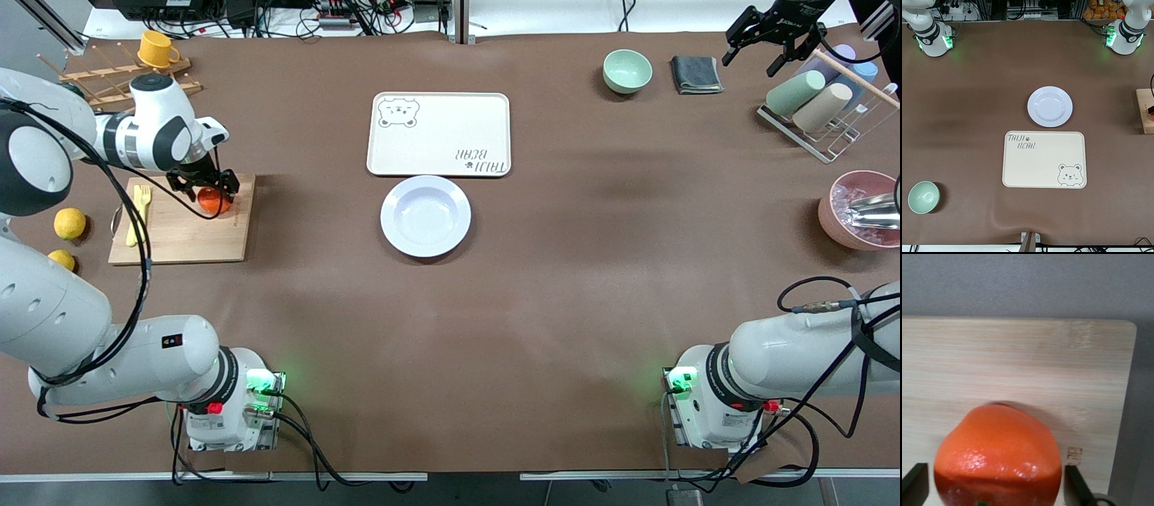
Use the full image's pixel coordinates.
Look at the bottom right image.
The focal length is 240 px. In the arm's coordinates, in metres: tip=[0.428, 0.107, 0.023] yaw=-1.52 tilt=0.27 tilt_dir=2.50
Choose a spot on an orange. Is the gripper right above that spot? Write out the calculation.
Orange: pixel (997, 470)
Spot straight below the gripper: (996, 478)
Error right in the image: about 0.011 m
Error up in the image: about 0.035 m
Image right, in the arm's axes = (cos(yaw), sin(yaw)) = (cos(-1.52), sin(-1.52)) = (0.051, -0.999)
Image up, in the arm's axes = (-sin(yaw), cos(yaw)) = (0.999, 0.051)
Move = error right * image right + error up * image up = 0.011 * (0.051, -0.999) + 0.035 * (0.999, 0.051) = (0.036, -0.009) m
Target = tip + move = (0.428, 0.107) + (0.036, -0.009) = (0.464, 0.098) m
Length of the move = sqrt(0.036^2 + (-0.009)^2) = 0.037 m
Lined up (within 0.02 m)? 0.037 >= 0.02, so no
